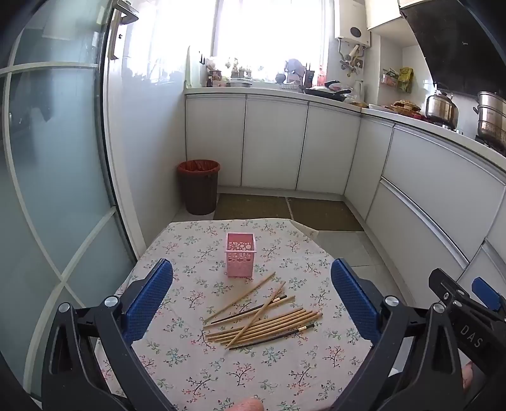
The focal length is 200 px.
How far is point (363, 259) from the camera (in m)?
0.932
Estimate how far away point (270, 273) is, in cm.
52.3
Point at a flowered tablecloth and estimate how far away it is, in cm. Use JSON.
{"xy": [221, 372], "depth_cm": 27.4}
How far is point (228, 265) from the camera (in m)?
0.478
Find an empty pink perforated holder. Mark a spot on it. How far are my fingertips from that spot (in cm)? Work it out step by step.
Where the fingertips would meet: pixel (252, 257), depth ≈ 13.1 cm
Empty pink perforated holder: pixel (240, 254), depth ≈ 46.4 cm
Ahead = object depth - fingertip depth = 46.4 - 13.1 = 33.3 cm
Right of the fingertips ≈ -3.1 cm
Down from the fingertips ≈ 8.1 cm
Total distance = √(ahead² + right² + down²) = √(33.3² + (-3.1)² + 8.1²) = 34.4 cm
